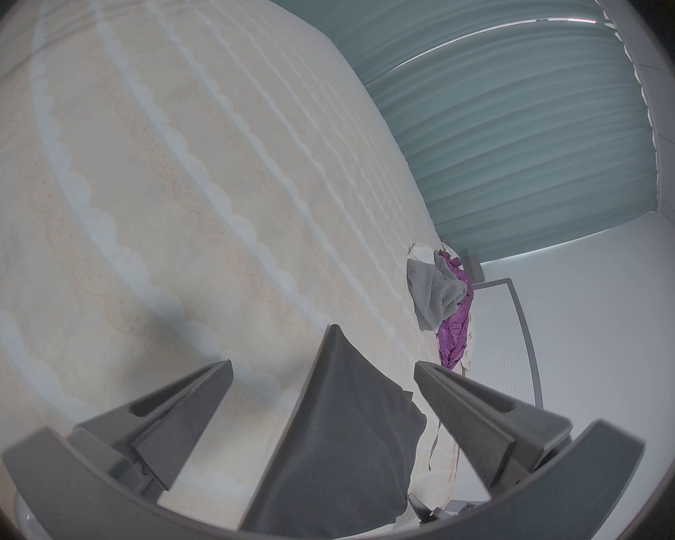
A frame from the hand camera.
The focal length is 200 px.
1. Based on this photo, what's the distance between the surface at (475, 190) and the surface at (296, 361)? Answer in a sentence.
Going straight from the surface at (475, 190) to the surface at (296, 361) covers 167.8 cm.
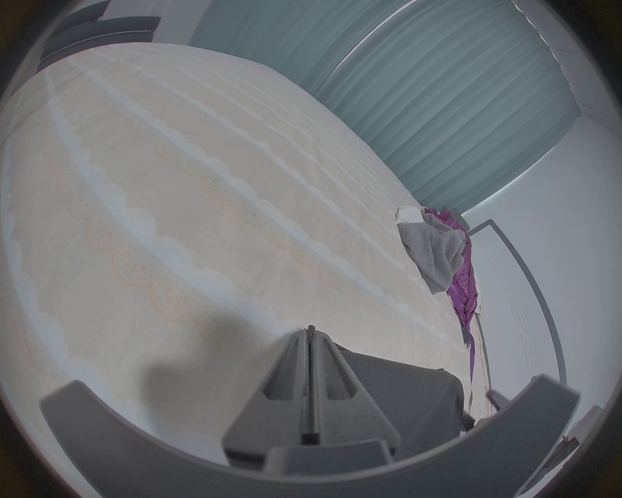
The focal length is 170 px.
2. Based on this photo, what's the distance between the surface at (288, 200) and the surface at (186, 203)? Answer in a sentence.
Going straight from the surface at (288, 200) to the surface at (186, 203) covers 8.8 cm.
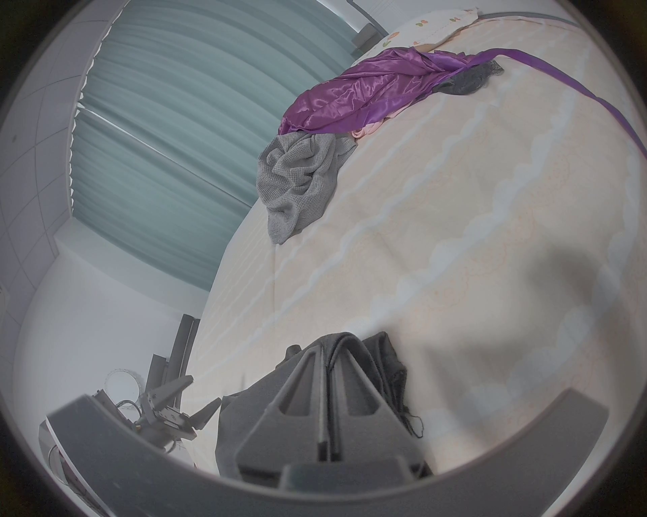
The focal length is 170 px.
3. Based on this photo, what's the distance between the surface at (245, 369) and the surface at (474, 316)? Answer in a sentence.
Going straight from the surface at (245, 369) to the surface at (474, 316) covers 28.2 cm.
